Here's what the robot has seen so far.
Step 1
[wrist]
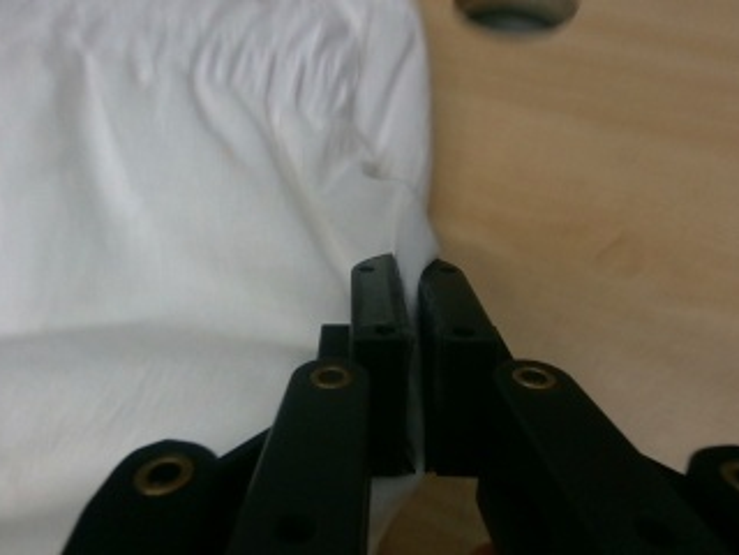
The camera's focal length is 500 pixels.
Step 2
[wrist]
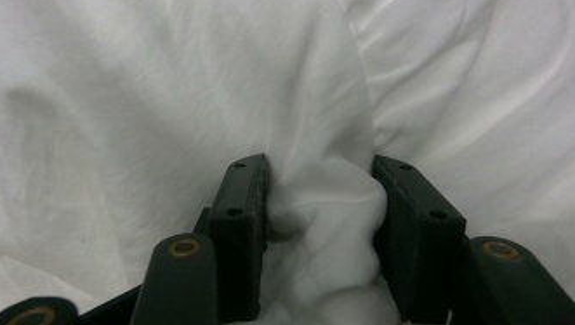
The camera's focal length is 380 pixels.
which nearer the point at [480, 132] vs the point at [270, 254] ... The point at [270, 254].
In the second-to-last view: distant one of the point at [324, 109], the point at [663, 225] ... The point at [324, 109].
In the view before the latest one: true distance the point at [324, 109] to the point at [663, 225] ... 5 in.
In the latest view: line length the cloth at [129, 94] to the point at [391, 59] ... 4 in.
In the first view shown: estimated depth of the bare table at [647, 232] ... 6 in.
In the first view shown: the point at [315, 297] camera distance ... 6 in.
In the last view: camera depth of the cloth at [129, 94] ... 5 in.
